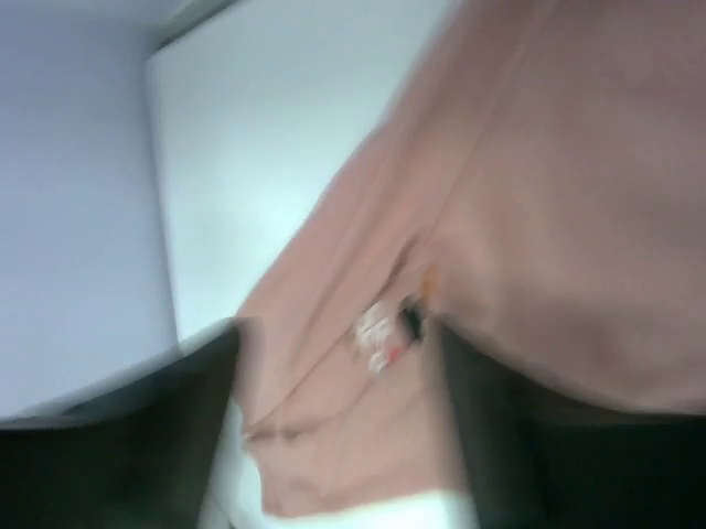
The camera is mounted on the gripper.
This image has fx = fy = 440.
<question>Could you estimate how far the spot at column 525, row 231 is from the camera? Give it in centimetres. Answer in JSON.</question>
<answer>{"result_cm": 22.9}</answer>
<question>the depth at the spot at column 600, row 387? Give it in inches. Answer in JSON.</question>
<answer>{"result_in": 8.3}</answer>
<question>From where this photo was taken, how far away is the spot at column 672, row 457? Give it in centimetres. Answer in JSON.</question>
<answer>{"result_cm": 4.6}</answer>
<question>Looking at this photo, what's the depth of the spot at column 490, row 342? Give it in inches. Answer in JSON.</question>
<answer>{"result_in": 10.1}</answer>
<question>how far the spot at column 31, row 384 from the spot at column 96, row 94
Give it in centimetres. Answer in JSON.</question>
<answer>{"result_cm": 43.0}</answer>
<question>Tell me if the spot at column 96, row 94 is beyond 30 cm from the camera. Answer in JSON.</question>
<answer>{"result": true}</answer>
